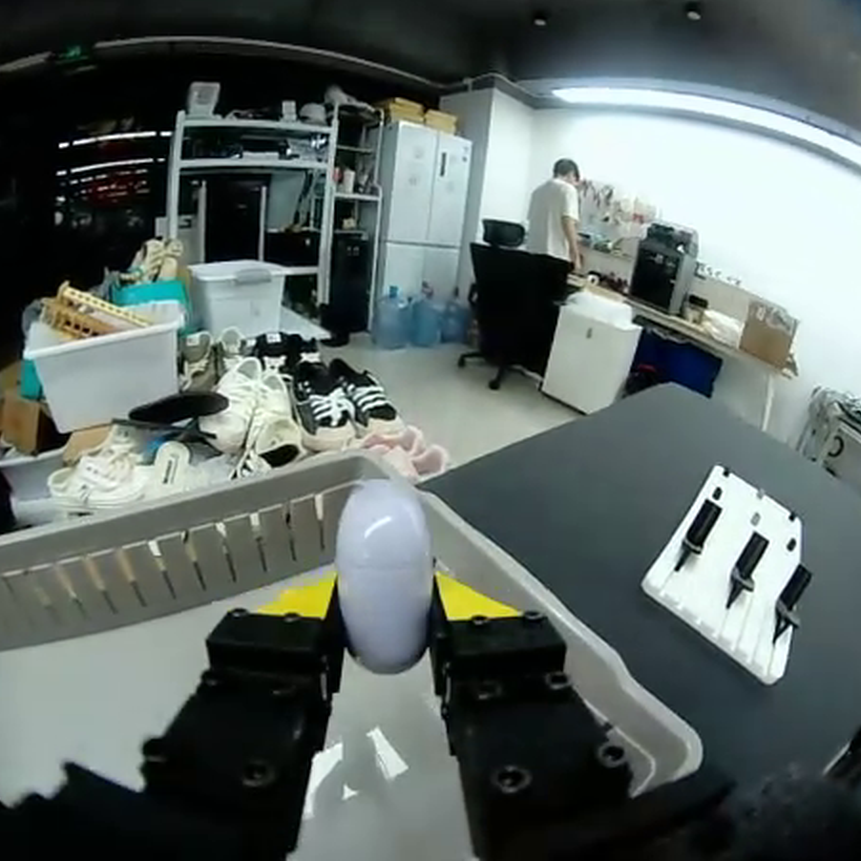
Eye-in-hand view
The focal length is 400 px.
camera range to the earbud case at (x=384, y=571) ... 9 cm
